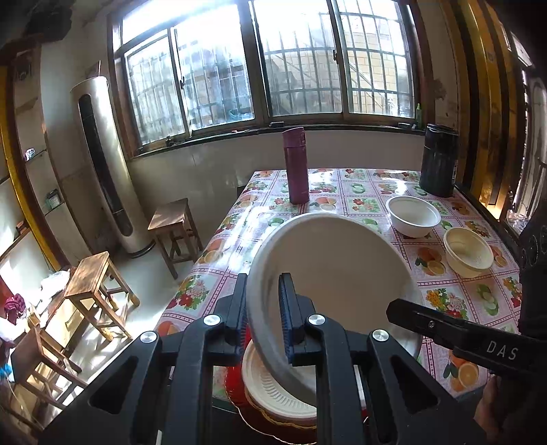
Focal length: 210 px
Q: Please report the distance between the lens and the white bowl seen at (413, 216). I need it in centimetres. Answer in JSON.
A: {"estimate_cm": 45.7}
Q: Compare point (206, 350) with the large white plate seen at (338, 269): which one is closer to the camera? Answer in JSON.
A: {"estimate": "point (206, 350)"}
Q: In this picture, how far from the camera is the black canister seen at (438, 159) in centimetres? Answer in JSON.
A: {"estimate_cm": 49.9}
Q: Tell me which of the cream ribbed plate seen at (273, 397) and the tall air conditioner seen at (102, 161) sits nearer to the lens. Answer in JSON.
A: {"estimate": "cream ribbed plate"}
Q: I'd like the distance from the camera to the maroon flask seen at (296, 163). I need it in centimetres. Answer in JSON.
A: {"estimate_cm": 56.2}
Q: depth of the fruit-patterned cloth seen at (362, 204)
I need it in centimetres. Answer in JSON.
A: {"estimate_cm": 56.5}
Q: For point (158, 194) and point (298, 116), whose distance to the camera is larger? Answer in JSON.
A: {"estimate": "point (158, 194)"}
